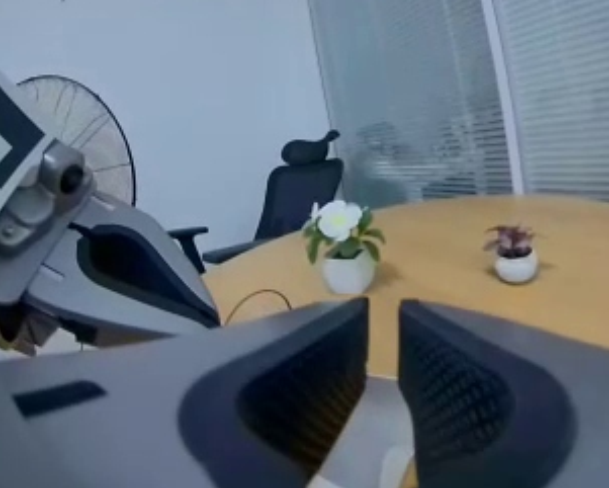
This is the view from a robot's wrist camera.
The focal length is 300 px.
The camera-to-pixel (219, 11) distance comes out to 1.5 m.
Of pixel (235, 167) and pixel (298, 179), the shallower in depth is pixel (298, 179).
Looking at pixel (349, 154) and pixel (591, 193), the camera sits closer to pixel (591, 193).
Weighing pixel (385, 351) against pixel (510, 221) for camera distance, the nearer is pixel (385, 351).
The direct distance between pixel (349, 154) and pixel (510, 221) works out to 1.1 m.
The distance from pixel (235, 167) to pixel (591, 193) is 1.6 m.
